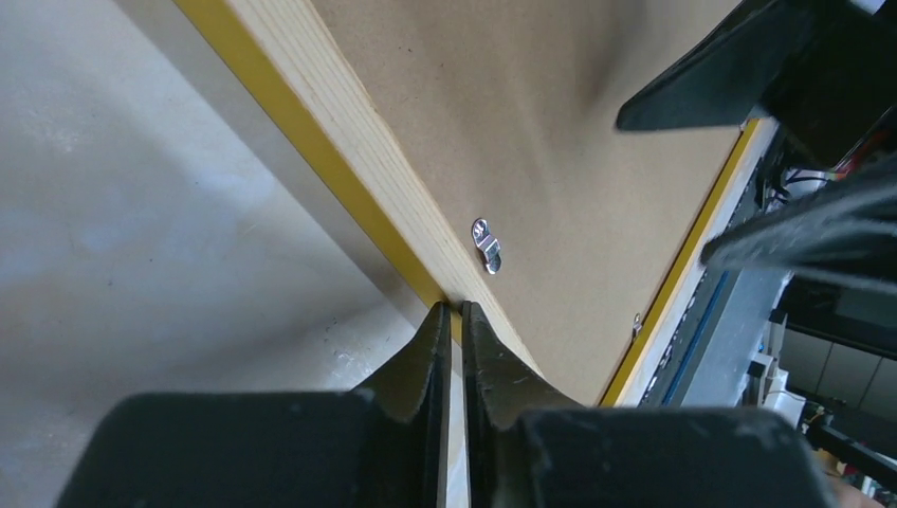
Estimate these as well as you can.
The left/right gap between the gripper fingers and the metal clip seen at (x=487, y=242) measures 0.5 inches to the right.
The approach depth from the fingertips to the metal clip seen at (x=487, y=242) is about 1.3 inches.
